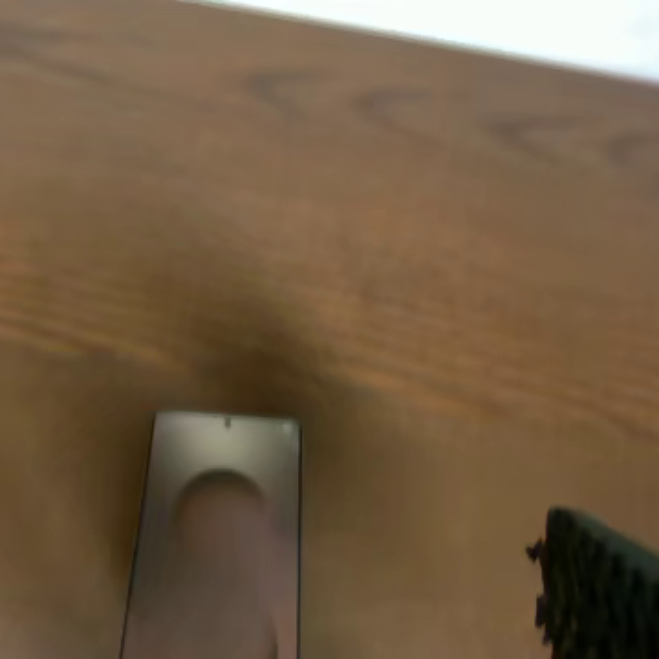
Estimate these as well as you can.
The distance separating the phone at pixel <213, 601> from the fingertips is 19 cm.
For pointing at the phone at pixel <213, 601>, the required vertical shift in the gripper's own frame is down.
